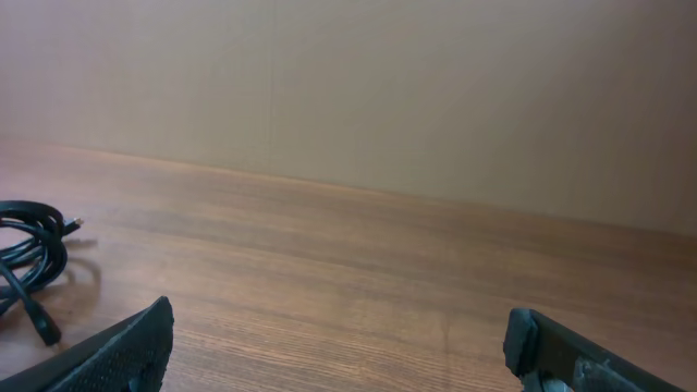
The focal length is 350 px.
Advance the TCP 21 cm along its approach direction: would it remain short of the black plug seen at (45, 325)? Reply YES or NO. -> NO
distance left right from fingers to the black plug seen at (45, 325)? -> Left 24.4 cm
